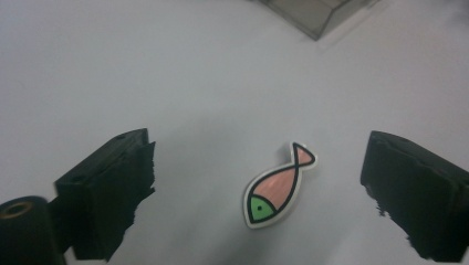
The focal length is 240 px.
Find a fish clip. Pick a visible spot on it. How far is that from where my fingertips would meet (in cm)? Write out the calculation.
Where the fingertips would meet: pixel (255, 148), depth ≈ 11.4 cm
Fish clip: pixel (272, 189), depth ≈ 13.6 cm
Forward = object depth − fingertip depth = 13.6 − 11.4 = 2.2 cm
Right of the fingertips ≈ 1.2 cm
Down from the fingertips ≈ 2.5 cm
Distance = √(forward² + right² + down²) = √(2.2² + 1.2² + 2.5²) = 3.5 cm
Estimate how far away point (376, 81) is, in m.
0.201
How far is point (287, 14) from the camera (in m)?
0.228
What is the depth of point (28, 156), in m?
0.135
